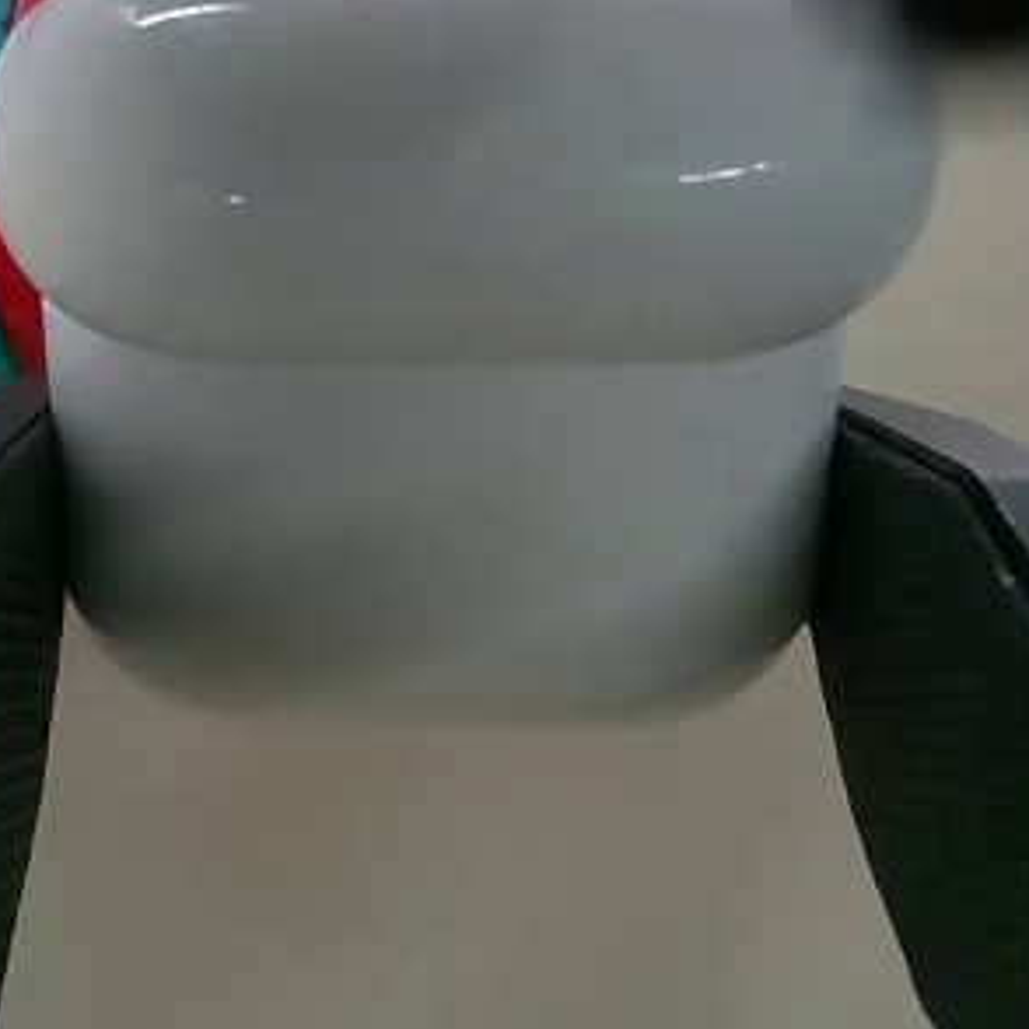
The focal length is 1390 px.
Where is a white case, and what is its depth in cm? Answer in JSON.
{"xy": [446, 334], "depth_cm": 7.7}
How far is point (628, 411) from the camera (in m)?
0.080
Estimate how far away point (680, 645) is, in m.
0.084
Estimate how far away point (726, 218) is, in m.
0.073
